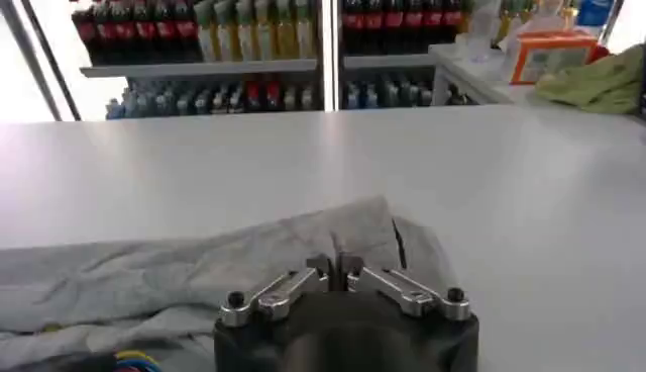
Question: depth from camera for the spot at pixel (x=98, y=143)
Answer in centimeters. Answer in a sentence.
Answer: The depth is 50.4 cm.

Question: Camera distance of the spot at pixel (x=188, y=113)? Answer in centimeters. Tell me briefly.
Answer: 133.7 cm or so.

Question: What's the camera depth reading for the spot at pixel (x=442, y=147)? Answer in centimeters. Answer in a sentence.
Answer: It's 46.8 cm away.

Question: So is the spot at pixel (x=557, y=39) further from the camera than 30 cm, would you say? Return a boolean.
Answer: True

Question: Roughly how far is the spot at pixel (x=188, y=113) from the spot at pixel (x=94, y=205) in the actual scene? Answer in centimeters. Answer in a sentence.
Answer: That's roughly 106.6 cm.

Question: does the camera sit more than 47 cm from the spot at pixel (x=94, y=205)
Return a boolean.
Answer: False

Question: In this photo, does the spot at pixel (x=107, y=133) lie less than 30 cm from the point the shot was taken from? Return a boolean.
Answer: False

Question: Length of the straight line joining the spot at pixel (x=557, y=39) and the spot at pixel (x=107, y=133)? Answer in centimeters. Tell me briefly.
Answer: Close to 85.1 cm.

